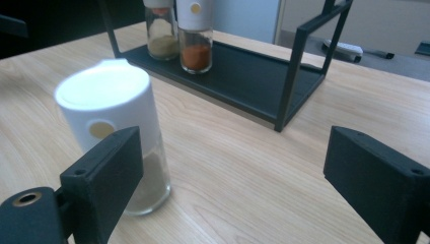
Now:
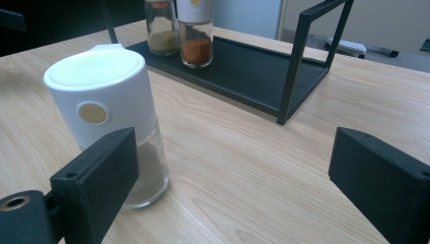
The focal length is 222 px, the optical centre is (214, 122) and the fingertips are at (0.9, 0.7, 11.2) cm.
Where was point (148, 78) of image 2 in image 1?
[152, 93]
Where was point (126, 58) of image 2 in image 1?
[132, 76]
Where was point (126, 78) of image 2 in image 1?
[133, 98]
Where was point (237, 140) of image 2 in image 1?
[236, 147]
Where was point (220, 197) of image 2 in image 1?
[219, 204]
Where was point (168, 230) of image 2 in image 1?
[170, 236]
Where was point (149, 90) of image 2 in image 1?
[153, 105]
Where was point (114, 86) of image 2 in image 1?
[121, 106]
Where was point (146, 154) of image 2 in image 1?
[150, 163]
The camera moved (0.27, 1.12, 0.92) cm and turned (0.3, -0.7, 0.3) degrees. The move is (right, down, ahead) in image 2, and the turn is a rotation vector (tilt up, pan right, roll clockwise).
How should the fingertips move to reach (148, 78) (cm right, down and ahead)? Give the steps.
Same point in image 1: (152, 93)
Lens distortion: small
Without the rotation = (152, 93) rotated by (-0.3, 0.7, -0.3) degrees = (155, 95)
Parallax in y = 95 − 78 = 17 px
Pixels from centre = 95 − 122 = -27 px
Depth = (focal length × move down − pixels from centre × move ahead) / parallax = (222 × 1.12 − (-27) × 0.92) / 17 = (248.64 − (-24.84)) / 17 = 273.48 / 17 = 16.1 cm
Right of the camera = (x − centre x) × depth / focal length = (148 − 214) × 16.1 / 222 = -4.8 cm
Down from the camera = (y − centre y) × depth / focal length = (78 − 122) × 16.1 / 222 = -3.2 cm
From the fingertips = (right, down, depth) − fingertips = (-4.8, -3.2, 16.1) − (0.9, 0.7, 11.2) = (-5.7, -3.9, 4.9) cm
Between the fingers? no
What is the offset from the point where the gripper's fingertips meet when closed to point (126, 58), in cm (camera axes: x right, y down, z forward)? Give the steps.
Same point in image 1: (132, 76)
Lens distortion: small
Without the rotation = (132, 76) rotated by (-0.3, 0.7, -0.3) degrees = (135, 78)
Parallax in y = 78 − 58 = 20 px
Pixels from centre = 78 − 122 = -44 px
Depth = (focal length × move down − pixels from centre × move ahead) / parallax = (222 × 1.12 − (-44) × 0.92) / 20 = (248.64 − (-40.48)) / 20 = 289.12 / 20 = 14.5 cm
Right of the camera = (x − centre x) × depth / focal length = (126 − 214) × 14.5 / 222 = -5.7 cm
Down from the camera = (y − centre y) × depth / focal length = (58 − 122) × 14.5 / 222 = -4.2 cm
From the fingertips = (right, down, depth) − fingertips = (-5.7, -4.2, 14.5) − (0.9, 0.7, 11.2) = (-6.6, -4.9, 3.3) cm
Between the fingers? no
